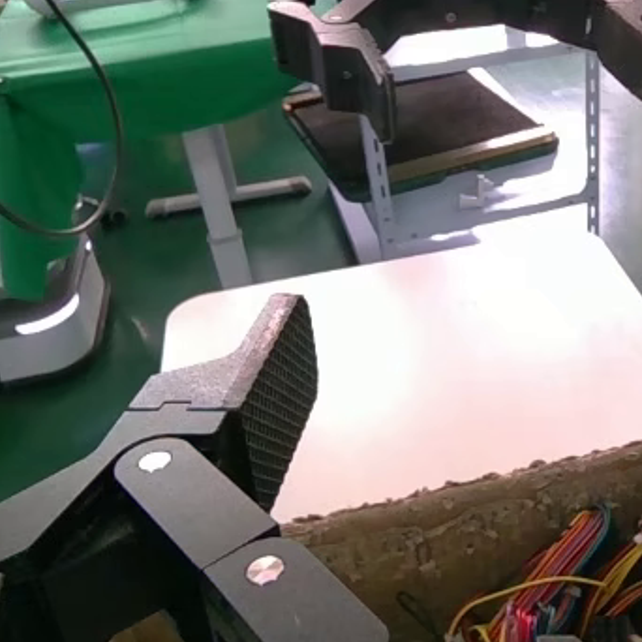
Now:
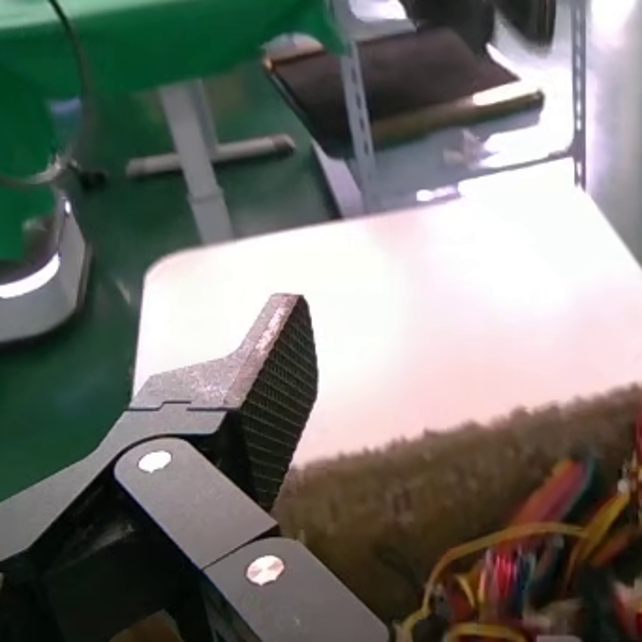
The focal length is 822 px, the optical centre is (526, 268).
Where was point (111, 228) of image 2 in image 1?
[130, 267]
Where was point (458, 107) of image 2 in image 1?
[473, 151]
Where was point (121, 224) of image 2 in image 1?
[140, 264]
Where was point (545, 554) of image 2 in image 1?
[563, 604]
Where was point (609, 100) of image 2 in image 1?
[621, 143]
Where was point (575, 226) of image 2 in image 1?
[588, 272]
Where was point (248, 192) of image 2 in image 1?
[266, 232]
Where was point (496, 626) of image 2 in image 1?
out of view
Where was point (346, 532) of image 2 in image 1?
[368, 579]
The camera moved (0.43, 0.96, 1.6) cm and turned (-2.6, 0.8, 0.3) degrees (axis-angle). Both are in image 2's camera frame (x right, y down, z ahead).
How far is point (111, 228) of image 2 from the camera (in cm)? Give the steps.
In image 1: (130, 267)
Lens distortion: small
Without the rotation = (130, 267) rotated by (2.6, -0.8, -0.3) degrees = (115, 232)
Disparity in x = 115 - 111 = 4 px, too small to triangulate
Depth by eye ≈ 235.2 cm
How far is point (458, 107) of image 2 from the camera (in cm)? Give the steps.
In image 1: (473, 151)
Lens distortion: small
Without the rotation = (473, 151) rotated by (2.6, -0.8, -0.3) degrees = (460, 113)
Disparity in y = 113 - 107 = 6 px, too small to triangulate
Depth by eye ≈ 175.4 cm
